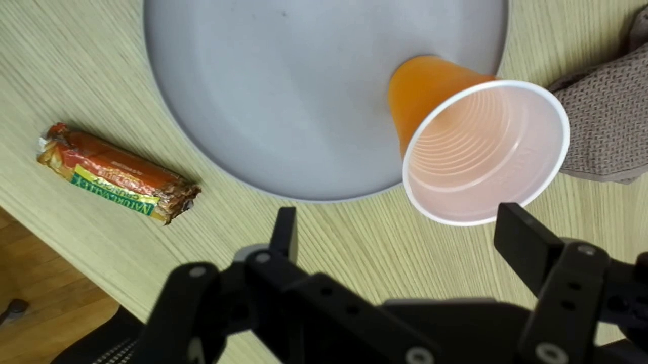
<question>At what distance from the camera does the red-orange snack bar seen at (117, 169) appear in centimeters?</question>
<answer>~30 cm.</answer>
<question>For the orange cup seen at (435, 96) and the round grey plate seen at (283, 111), which is farther from the camera?</question>
<answer>The round grey plate.</answer>
<question>Give the depth of the brown cloth seen at (607, 116) relative to the camera. (in centimeters)</question>
<answer>~31 cm.</answer>
<question>The point at (10, 335) vs the point at (227, 63): is the first one farther from the camera? True or false?</question>
<answer>True.</answer>
<question>Distance, the orange cup seen at (435, 96) to the red-orange snack bar seen at (117, 169) in centimeters?</question>
<answer>~25 cm.</answer>
